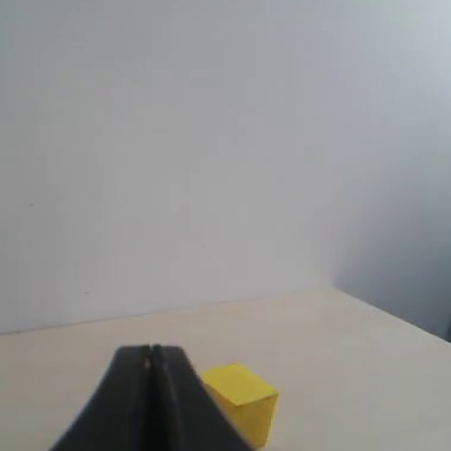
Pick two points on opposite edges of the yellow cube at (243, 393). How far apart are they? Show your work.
Real size ≈ 7.2 cm
Edges: (220, 366), (271, 427)
Size in the image = √((271 - 220)² + (427 - 366)²) = 80 px
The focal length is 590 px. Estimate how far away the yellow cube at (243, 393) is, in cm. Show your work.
Distance from the camera = focal length × real size / size in the image = 590 × 7.2 / 80 = 53.1 cm
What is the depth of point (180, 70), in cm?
70.7
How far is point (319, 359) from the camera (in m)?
0.763
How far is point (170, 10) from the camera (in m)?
0.671
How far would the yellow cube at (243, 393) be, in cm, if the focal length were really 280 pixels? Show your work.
Distance from the camera = focal length × real size / size in the image = 280 × 7.2 / 80 = 25.2 cm
